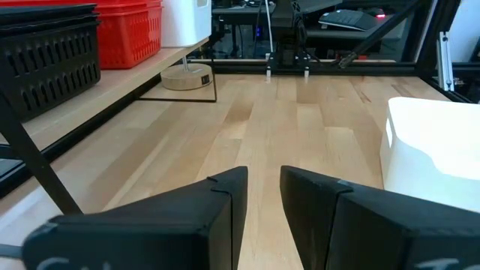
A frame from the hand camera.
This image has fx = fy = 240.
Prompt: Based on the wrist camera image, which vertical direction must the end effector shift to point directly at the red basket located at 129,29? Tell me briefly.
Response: The answer is up.

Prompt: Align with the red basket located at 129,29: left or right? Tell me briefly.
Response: Confirmed: left.

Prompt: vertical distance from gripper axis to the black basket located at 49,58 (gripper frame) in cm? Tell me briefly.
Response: You need 4.9 cm up.

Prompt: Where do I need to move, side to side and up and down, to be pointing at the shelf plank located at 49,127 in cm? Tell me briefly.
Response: Correction is 15.1 cm to the left and 0.2 cm up.

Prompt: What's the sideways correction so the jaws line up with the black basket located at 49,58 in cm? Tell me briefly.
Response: About 15.8 cm to the left, I think.

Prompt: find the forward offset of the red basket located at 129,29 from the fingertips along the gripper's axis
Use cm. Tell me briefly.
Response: Approximately 21.7 cm.

